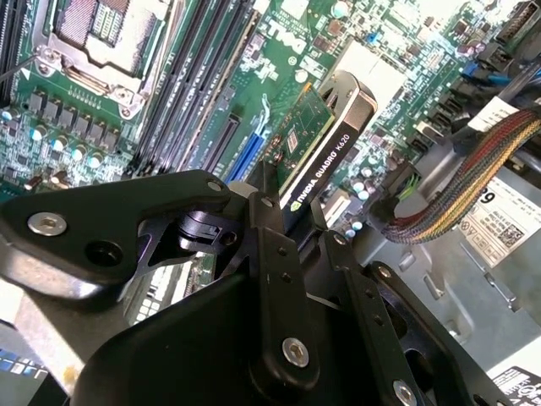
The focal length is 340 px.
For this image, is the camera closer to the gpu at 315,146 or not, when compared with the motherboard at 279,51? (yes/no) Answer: Yes.
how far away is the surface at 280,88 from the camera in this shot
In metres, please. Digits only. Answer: 0.227
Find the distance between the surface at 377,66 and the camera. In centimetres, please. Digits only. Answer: 21.5
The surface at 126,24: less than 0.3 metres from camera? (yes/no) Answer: Yes.
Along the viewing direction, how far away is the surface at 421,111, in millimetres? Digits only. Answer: 236
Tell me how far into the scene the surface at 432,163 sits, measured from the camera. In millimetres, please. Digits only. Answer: 241
